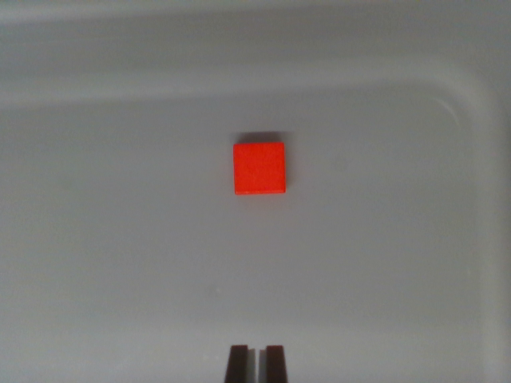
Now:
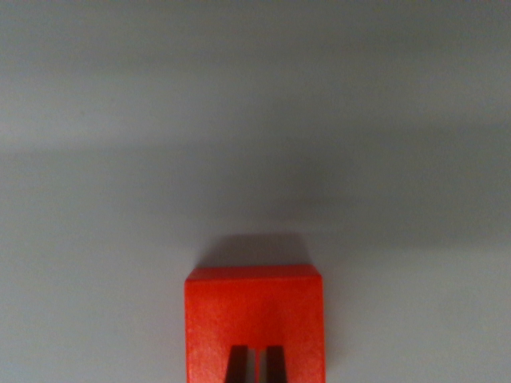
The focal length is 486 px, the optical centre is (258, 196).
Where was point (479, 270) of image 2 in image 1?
[347, 147]
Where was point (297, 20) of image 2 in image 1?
[275, 48]
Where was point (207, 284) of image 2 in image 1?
[241, 146]
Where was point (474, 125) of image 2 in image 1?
[344, 89]
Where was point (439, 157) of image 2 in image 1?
[331, 102]
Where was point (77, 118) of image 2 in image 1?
[190, 87]
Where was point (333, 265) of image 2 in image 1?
[289, 145]
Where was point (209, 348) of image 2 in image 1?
[242, 169]
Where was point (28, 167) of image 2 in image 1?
[171, 106]
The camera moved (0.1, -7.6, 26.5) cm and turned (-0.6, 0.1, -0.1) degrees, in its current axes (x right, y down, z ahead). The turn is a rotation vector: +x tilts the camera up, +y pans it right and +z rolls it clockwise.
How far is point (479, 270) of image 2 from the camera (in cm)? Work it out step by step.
Same point in image 1: (347, 147)
Lens distortion: small
Without the rotation = (347, 147) rotated by (0.6, -0.1, 0.1) degrees = (346, 142)
Parallax in x = 346 - 479 = -133 px
Pixels from centre = 346 - 258 = 88 px
Depth = (focal length × move right - pixels from centre × move ahead) / parallax = (486 × 0.1 - 88 × 26.5) / (-133) = (48.6 - 2332) / (-133) = -2283.4 / (-133) = 17.2 cm
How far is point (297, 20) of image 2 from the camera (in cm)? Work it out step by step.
Same point in image 1: (275, 48)
Lens distortion: small
Without the rotation = (275, 48) rotated by (0.6, -0.1, 0.1) degrees = (274, 42)
Parallax in x = 274 - 297 = -23 px
Pixels from centre = 274 - 258 = 16 px
Depth = (focal length × move right - pixels from centre × move ahead) / parallax = (486 × 0.1 - 16 × 26.5) / (-23) = (48.6 - 424) / (-23) = -375.4 / (-23) = 16.3 cm
